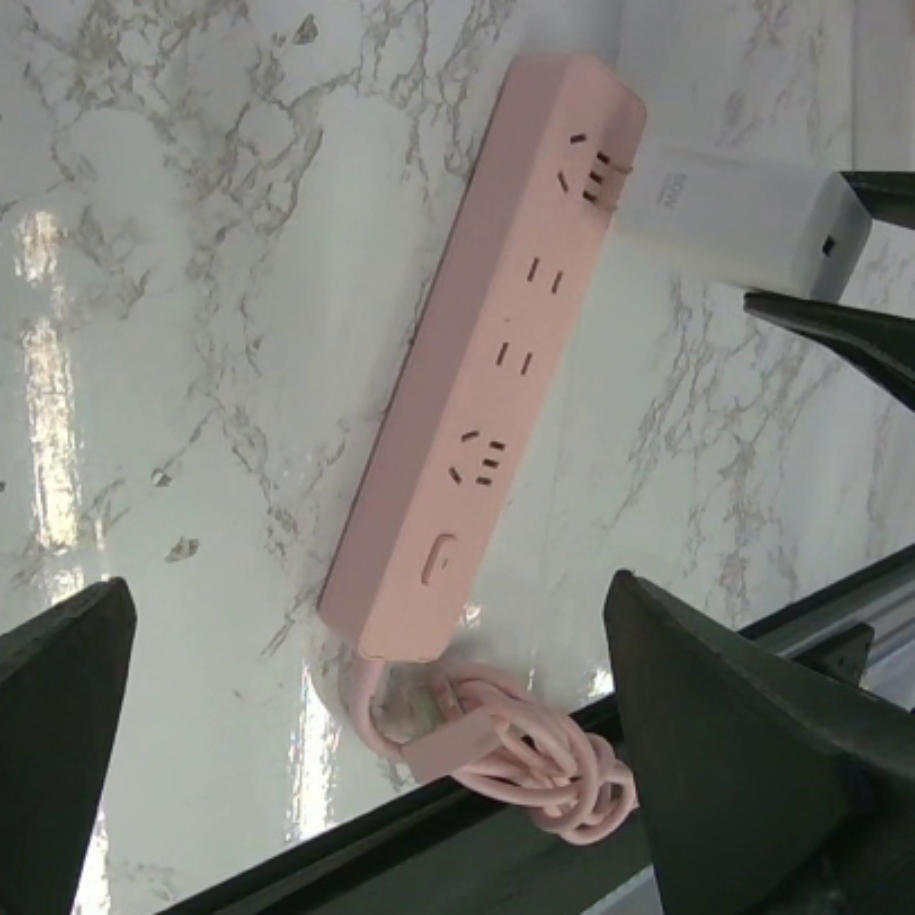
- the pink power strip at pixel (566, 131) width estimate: 47 millimeters.
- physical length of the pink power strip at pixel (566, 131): 200 millimeters.
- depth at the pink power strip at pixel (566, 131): 269 millimeters.
